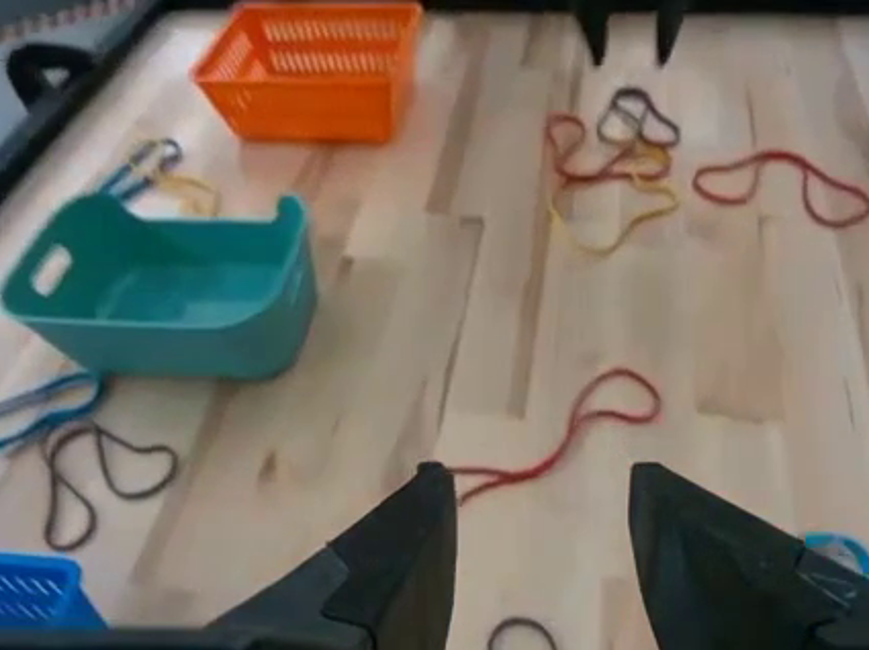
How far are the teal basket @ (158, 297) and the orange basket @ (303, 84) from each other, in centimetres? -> 17.8 centimetres
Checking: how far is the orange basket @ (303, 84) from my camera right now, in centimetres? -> 45.8 centimetres
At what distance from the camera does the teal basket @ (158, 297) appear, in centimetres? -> 41.1 centimetres
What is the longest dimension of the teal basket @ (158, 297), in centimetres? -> 16.1 centimetres
